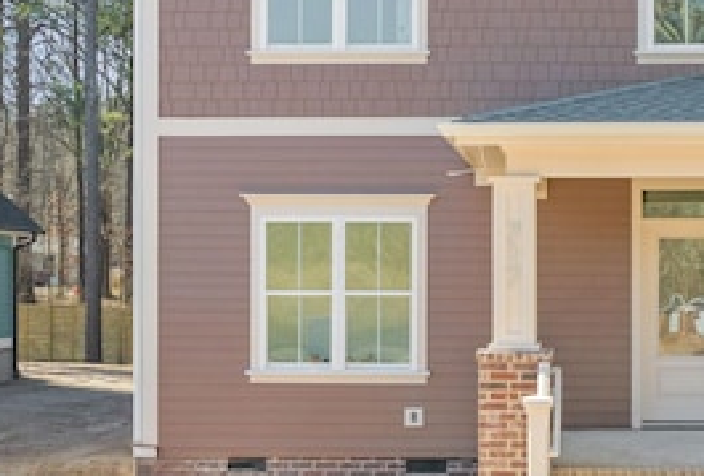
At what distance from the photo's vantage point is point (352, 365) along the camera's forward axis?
10.4 m

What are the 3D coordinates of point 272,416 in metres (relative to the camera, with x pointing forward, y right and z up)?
(10.44, -0.67, -1.55)

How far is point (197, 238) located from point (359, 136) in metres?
1.70

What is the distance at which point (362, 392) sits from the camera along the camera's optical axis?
1030 centimetres

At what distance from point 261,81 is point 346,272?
1873 mm

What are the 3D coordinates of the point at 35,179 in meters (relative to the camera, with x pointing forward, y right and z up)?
(39.31, -10.18, 1.98)

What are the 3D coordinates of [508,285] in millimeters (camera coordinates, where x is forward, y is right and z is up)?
(8508, 1165, -356)

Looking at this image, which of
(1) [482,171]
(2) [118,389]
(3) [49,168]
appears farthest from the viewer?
(3) [49,168]

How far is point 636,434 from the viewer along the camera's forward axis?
9.93 meters

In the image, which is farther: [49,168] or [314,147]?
[49,168]

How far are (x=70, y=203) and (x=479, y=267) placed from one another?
35.5 m

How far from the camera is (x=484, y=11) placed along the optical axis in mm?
10148

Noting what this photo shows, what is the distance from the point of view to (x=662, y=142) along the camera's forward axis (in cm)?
831

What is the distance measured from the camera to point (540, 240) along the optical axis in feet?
34.0

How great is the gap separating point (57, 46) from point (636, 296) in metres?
24.7

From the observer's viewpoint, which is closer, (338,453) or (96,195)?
(338,453)

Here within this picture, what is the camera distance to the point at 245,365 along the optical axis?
10.5 m

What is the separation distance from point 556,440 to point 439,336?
179 centimetres

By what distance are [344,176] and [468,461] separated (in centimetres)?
272

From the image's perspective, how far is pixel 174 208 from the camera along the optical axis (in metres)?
10.6

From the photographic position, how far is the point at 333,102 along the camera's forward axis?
1032cm

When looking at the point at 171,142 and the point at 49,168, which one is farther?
the point at 49,168

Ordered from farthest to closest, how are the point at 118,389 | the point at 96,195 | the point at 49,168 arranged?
the point at 49,168
the point at 96,195
the point at 118,389
